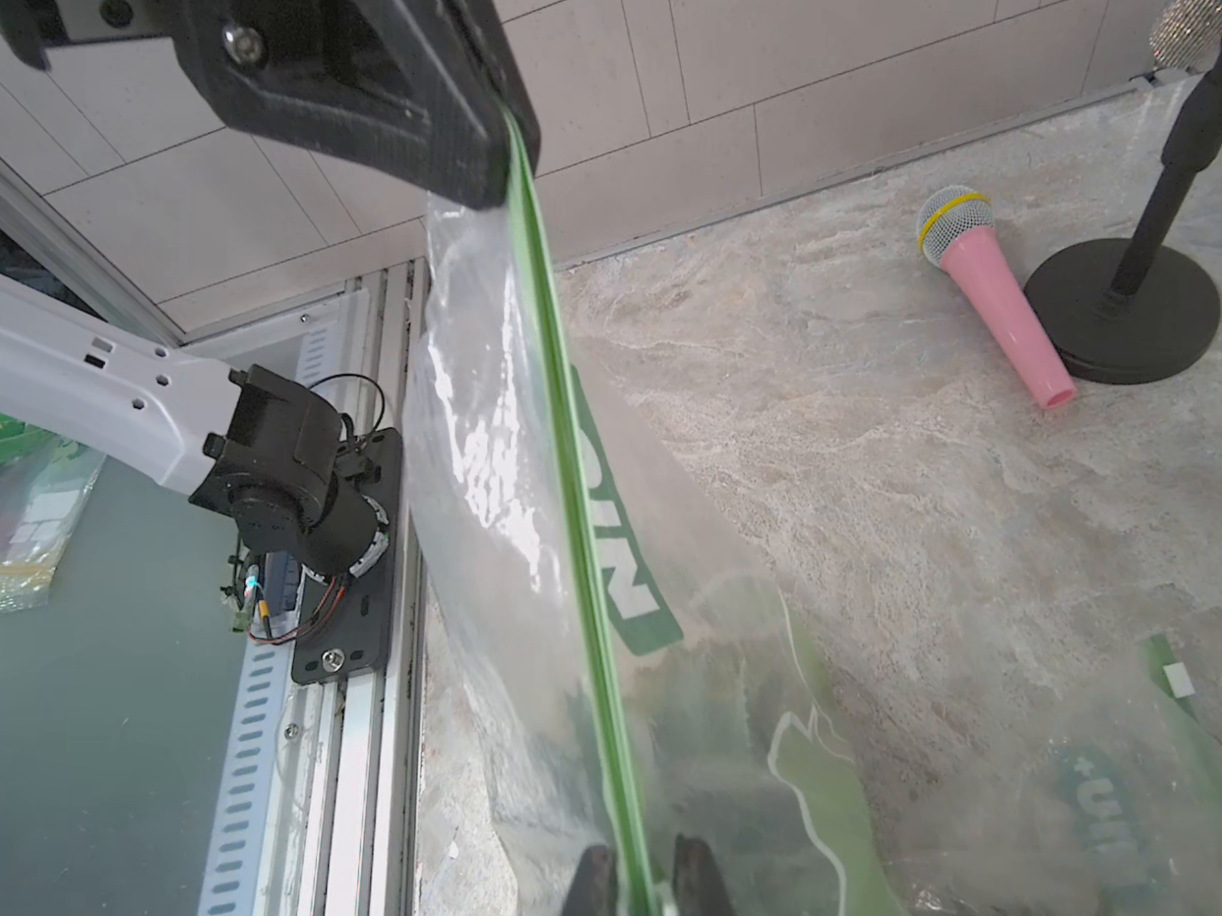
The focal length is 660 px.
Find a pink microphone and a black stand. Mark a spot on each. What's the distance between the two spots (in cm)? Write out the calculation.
Pink microphone: at (959, 248), depth ≈ 47.9 cm
Black stand: at (1124, 301), depth ≈ 44.5 cm
Gap in the image plane ≈ 10.5 cm
Depth gap = 47.9 - 44.5 = 3.4 cm
Straight-line distance = sqrt(gap in the image plane^2 + depth gap^2) = sqrt(10.5^2 + 3.4^2) = 11.0 cm
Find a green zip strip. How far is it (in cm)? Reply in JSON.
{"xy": [526, 223], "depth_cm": 11.9}
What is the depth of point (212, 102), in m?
0.150
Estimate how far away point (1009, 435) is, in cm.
43.6
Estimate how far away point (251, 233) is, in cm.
66.9
